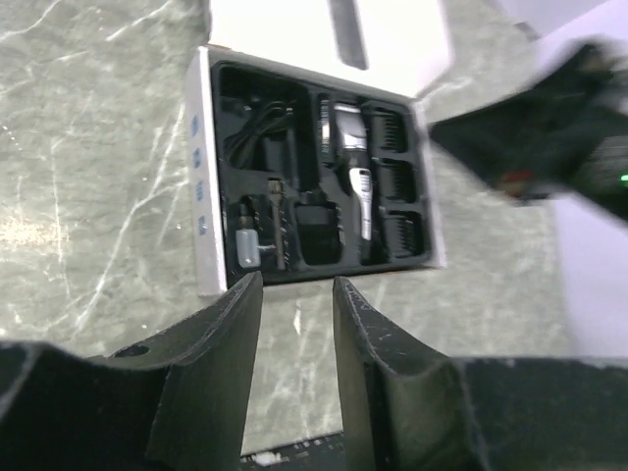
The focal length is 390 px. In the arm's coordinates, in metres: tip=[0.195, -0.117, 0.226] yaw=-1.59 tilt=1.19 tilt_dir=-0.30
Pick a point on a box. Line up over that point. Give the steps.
Box: at (273, 48)
Where the gripper would land: (157, 303)
Error right in the image ~ 0.064 m
Error up in the image ~ 0.234 m
Image right, in the arm's axes = (cos(yaw), sin(yaw)) = (cos(-1.59), sin(-1.59)) = (-0.019, -1.000)
Image up, in the arm's axes = (-sin(yaw), cos(yaw)) = (1.000, -0.019)
Move = error right * image right + error up * image up = 0.064 * (-0.019, -1.000) + 0.234 * (1.000, -0.019) = (0.233, -0.068) m
Target = tip + move = (0.195, -0.117) + (0.233, -0.068) = (0.428, -0.185) m
Length of the move = sqrt(0.233**2 + (-0.068)**2) = 0.243 m
Lined up before the move (within 0.02 m)? 0.243 >= 0.02, so no
